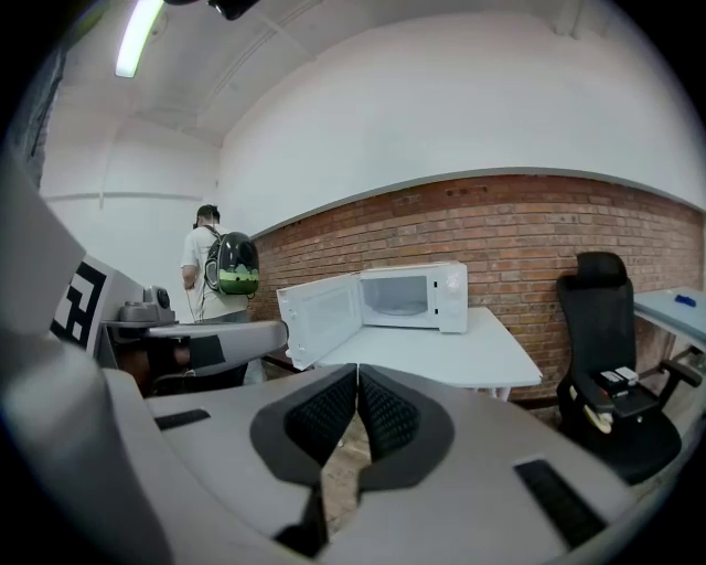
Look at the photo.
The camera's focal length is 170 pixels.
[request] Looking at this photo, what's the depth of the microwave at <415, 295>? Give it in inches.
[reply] 34.6 in
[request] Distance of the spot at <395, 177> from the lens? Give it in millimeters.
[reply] 783 mm
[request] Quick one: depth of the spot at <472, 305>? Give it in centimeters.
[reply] 80.9 cm
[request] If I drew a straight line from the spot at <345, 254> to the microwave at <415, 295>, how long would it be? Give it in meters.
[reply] 0.544 m
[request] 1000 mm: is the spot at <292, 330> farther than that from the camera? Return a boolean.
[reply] False
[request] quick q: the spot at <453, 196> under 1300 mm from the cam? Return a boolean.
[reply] True
